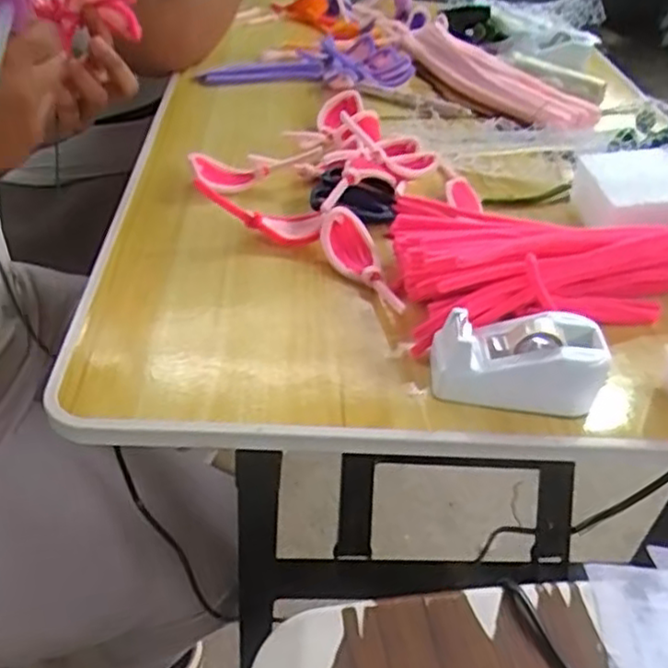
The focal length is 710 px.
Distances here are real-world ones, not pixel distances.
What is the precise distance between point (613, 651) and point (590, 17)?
3.403 ft

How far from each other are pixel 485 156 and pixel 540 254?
0.264 metres

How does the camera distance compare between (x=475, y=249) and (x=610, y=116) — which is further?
(x=610, y=116)

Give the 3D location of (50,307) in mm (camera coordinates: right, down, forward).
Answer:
(-327, -30, 818)

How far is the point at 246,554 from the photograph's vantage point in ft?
1.789

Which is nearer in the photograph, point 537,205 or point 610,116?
point 537,205

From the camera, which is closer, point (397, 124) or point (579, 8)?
point (397, 124)

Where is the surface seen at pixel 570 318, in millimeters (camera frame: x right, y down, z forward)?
(146, -9, 439)

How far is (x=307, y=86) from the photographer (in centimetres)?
81.7

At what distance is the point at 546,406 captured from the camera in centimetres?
43.3

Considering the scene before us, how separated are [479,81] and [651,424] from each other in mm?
498

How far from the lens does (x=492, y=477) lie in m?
1.238

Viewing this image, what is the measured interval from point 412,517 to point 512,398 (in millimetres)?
897

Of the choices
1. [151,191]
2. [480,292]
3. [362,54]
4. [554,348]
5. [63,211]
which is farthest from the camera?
[63,211]

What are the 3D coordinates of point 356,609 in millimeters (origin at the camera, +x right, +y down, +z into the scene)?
(11, 135, 349)

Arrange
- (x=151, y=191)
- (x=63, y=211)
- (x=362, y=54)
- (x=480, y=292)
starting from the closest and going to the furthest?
1. (x=480, y=292)
2. (x=151, y=191)
3. (x=362, y=54)
4. (x=63, y=211)

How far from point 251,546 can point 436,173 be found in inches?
14.05

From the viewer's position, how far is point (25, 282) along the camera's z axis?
32.20 inches

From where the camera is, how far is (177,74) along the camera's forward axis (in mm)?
833

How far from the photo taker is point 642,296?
0.527 m

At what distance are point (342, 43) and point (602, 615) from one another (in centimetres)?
72.0

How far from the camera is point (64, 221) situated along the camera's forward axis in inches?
41.02

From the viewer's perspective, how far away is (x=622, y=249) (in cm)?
49.6
